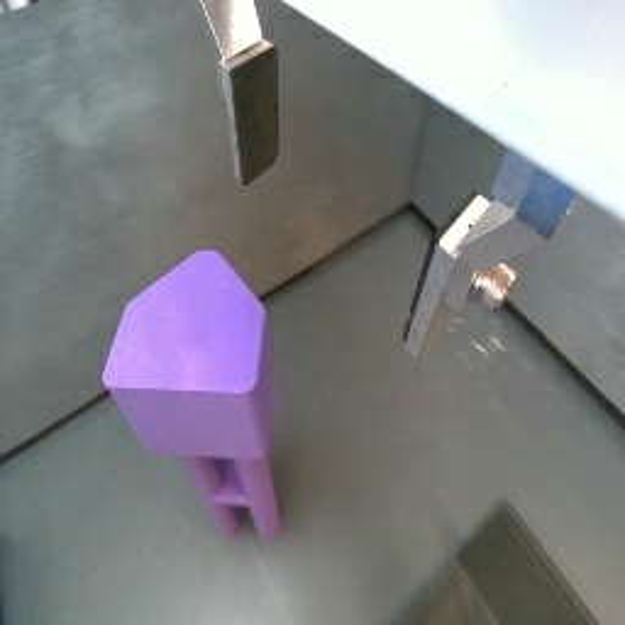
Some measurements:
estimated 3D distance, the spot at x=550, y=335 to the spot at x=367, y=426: 156 mm.
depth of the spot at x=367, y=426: 278 mm.
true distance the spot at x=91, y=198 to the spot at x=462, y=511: 306 mm.
